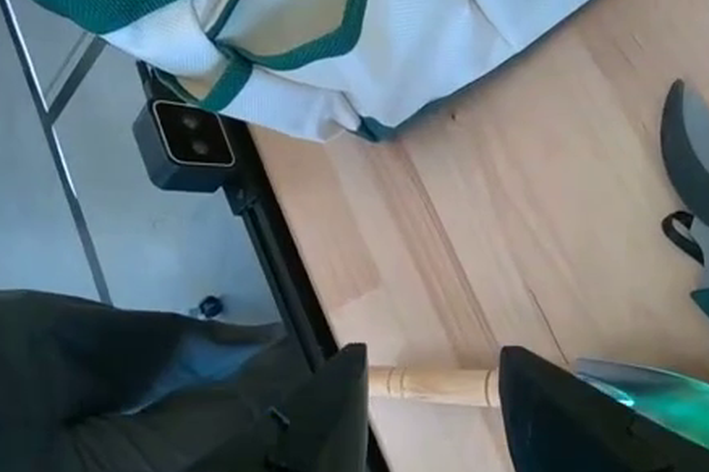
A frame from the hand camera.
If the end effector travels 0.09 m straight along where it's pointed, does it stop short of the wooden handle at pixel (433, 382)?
yes
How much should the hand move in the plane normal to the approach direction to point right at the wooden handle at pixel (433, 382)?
right by 0.009 m / down by 0.076 m
